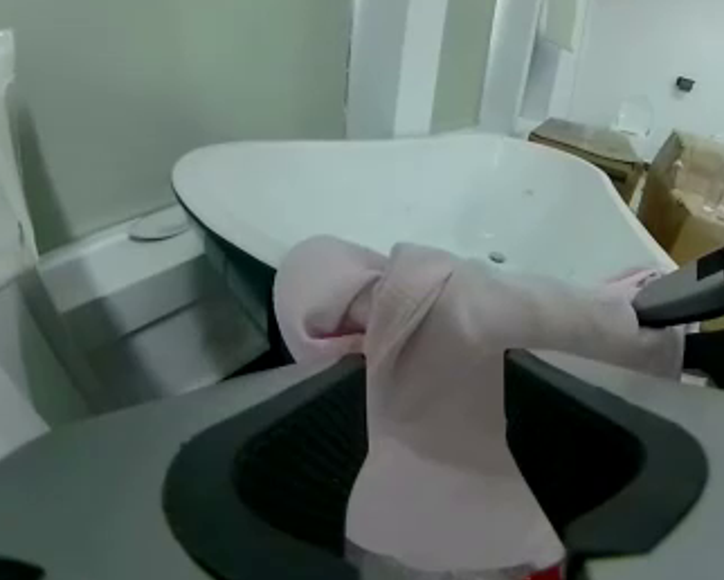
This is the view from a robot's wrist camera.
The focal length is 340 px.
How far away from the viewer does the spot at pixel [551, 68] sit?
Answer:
About 1.762 m.
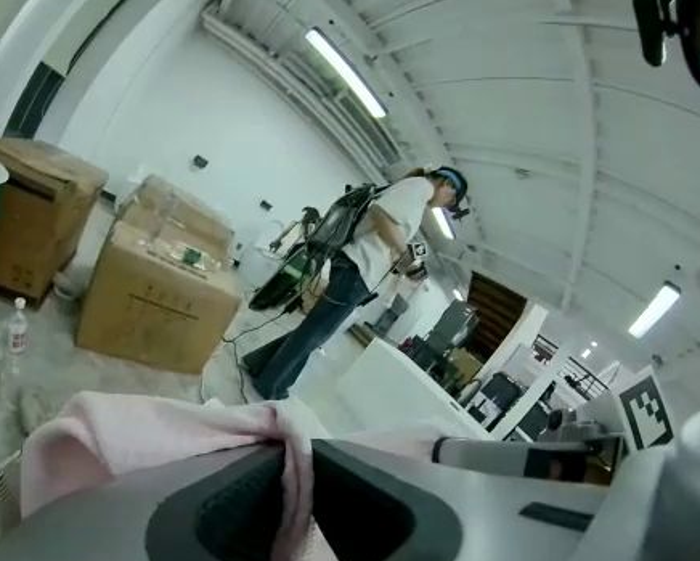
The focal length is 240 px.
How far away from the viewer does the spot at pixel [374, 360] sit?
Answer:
About 1.932 m.
